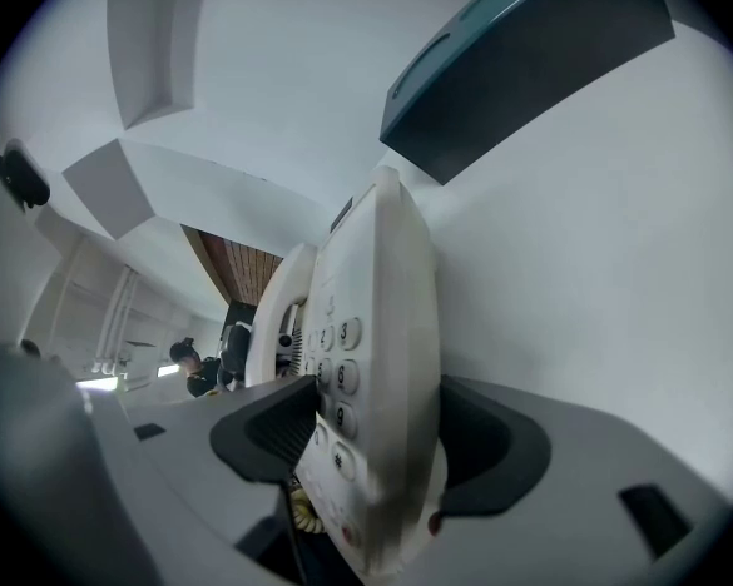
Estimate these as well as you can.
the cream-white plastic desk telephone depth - 5.5 centimetres
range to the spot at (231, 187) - 39.5 centimetres
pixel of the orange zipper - no orange zipper in view
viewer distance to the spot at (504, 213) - 8.9 centimetres
